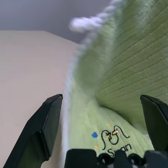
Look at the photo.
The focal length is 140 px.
How far away does point 29,61 sit from the point where this was shot?
Options: 1173 mm | 795 mm | 366 mm | 539 mm
Answer:
539 mm
How far away does point 59,142 sit from the point where this was shot?
Options: 71 mm | 245 mm | 108 mm | 163 mm
Answer:
245 mm
How far away does point 66,69 sit from the point where this was shot?
Options: 334 mm | 545 mm
Answer:
545 mm
How far away does point 29,63 sit from the point where this was shot?
Options: 141 mm | 521 mm | 271 mm
Answer:
521 mm
How far away does point 10,53 sit from the point where this was shot?
Options: 563 mm | 1103 mm | 2163 mm | 287 mm
Answer:
563 mm
How far away does point 42,139 sit from the point where this was shot?
Options: 44 mm | 80 mm
Answer:
80 mm
How far back from the lens is point 85,151?
Options: 7 mm | 14 mm | 29 mm | 60 mm
Answer:
60 mm
Can you estimate how far point 29,63 is from point 59,142?
Options: 1123 mm | 365 mm | 641 mm
Answer:
365 mm
